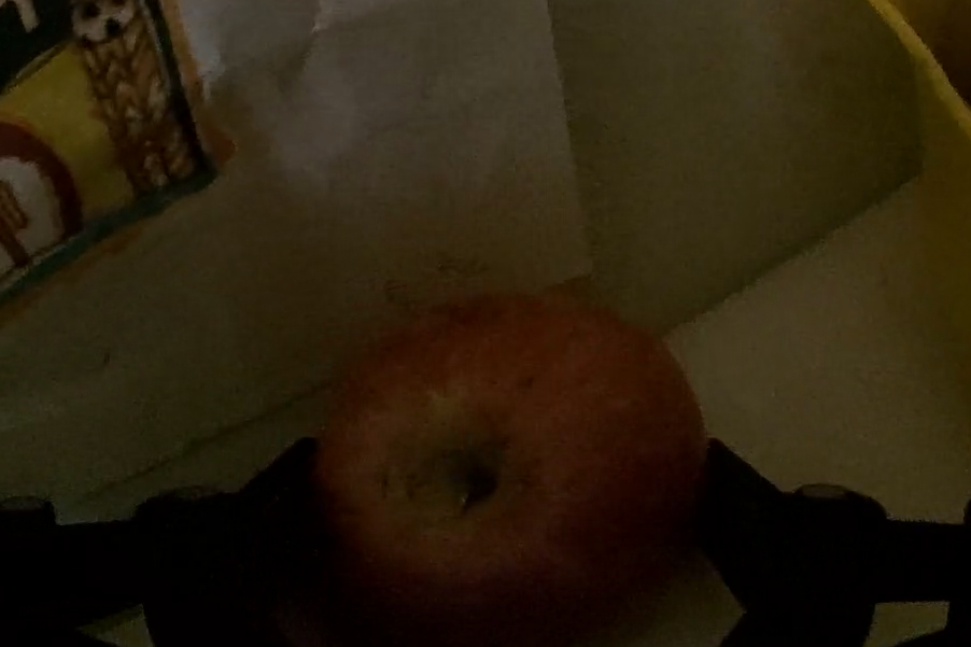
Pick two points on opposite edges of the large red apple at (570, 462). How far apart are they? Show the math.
Physical size ≈ 5.6 cm
Endpoints: (325, 516), (704, 434)
Size in the image = sqrt((704 - 325)^2 + (516 - 434)^2) = 388 px
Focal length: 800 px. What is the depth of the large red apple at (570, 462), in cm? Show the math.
Depth = focal length * physical size / size in the image = 800 * 5.6 / 388 = 11.5 cm
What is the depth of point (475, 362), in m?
0.115
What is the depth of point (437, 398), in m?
0.113
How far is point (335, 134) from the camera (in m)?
0.135
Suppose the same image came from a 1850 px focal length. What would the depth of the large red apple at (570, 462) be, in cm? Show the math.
Depth = focal length * physical size / size in the image = 1850 * 5.6 / 388 = 26.7 cm
